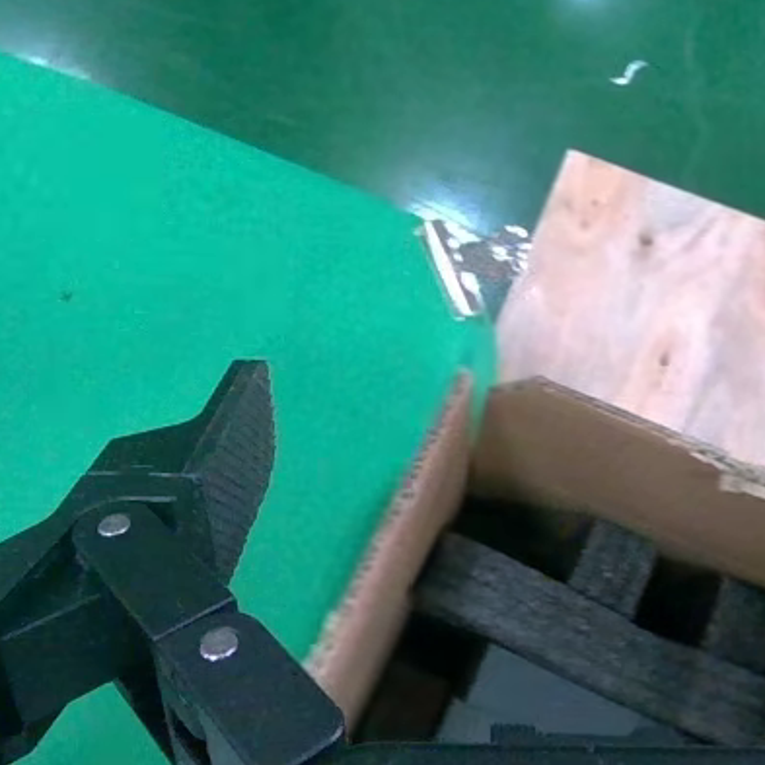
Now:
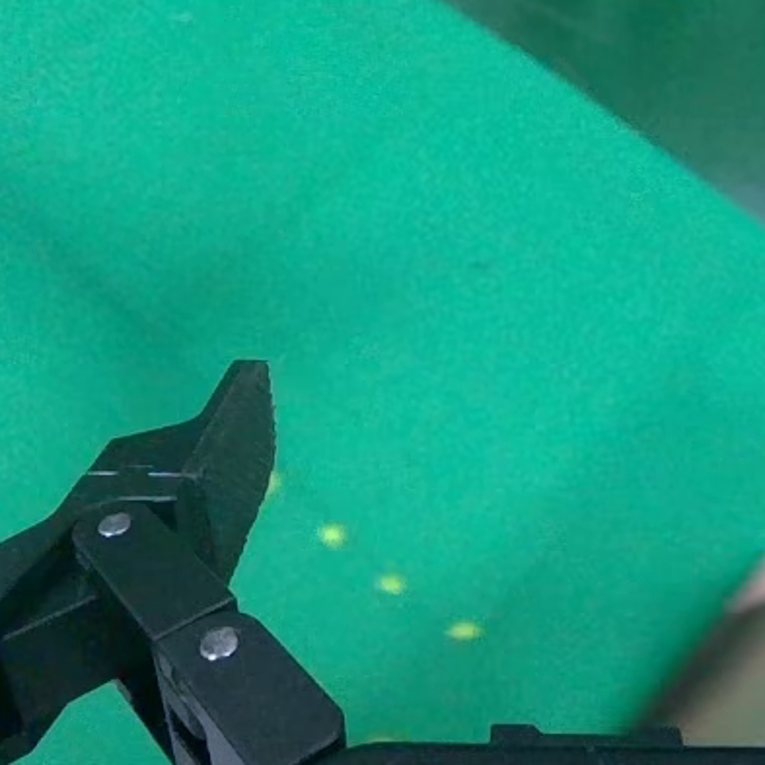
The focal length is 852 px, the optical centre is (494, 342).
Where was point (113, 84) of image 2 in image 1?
out of view
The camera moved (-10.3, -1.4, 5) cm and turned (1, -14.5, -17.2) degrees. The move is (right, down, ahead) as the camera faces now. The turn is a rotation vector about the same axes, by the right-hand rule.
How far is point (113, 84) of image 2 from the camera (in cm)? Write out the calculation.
Match in image 1: out of view, so can't triangulate
Estimated depth ≈ 70.0 cm
